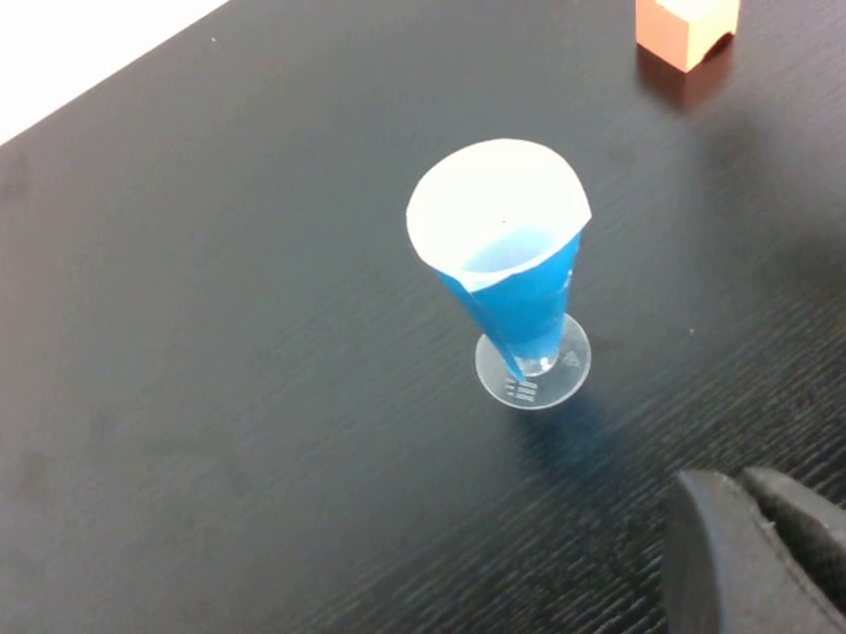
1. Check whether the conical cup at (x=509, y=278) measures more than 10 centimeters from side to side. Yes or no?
No
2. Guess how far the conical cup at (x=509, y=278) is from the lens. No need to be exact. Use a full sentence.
Measured from the camera, the conical cup at (x=509, y=278) is 25 centimeters away.
